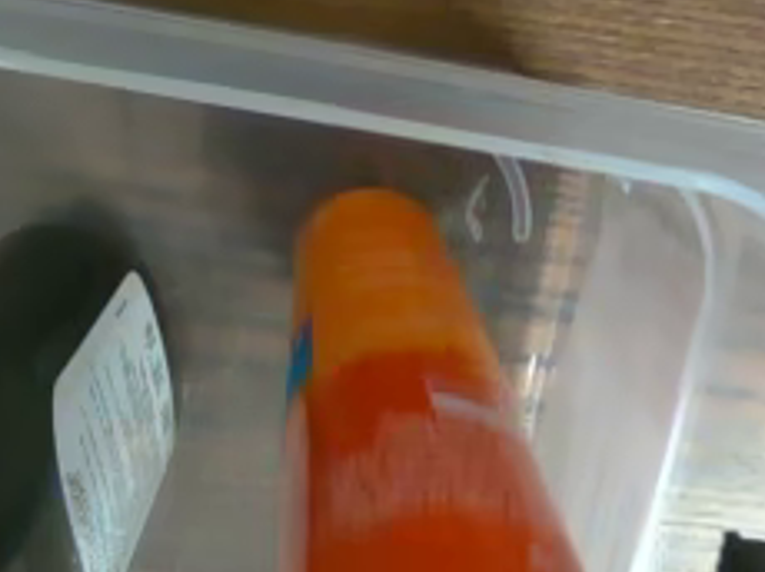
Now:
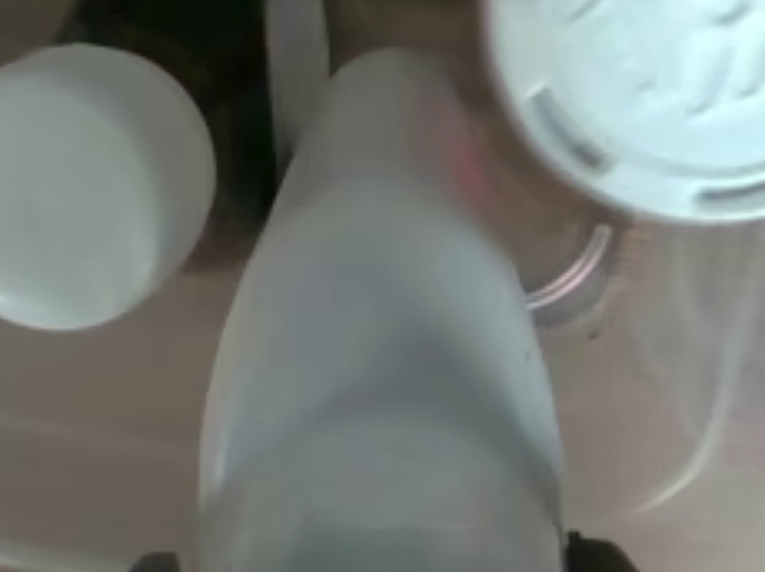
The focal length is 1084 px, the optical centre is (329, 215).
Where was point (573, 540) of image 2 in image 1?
on the gripper
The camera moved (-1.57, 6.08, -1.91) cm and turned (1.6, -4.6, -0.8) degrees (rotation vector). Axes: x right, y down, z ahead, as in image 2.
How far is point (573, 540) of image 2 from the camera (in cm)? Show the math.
In image 1: it moves with the camera, so can't triangulate
Depth ≈ 9.3 cm
